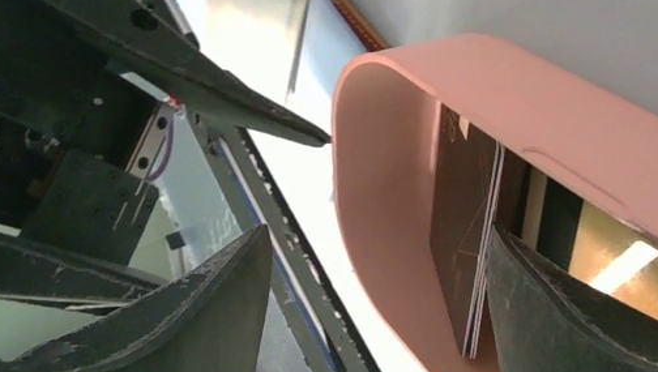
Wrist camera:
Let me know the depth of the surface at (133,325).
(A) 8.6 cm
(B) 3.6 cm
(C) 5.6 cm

(A)

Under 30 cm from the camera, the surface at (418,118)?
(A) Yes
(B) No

(A)

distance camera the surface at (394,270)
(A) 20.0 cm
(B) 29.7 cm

(A)

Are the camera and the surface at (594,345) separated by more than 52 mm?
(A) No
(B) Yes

(B)

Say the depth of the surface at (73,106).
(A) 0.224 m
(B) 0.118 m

(A)

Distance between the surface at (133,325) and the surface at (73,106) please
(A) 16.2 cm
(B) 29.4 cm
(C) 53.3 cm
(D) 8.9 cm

(A)

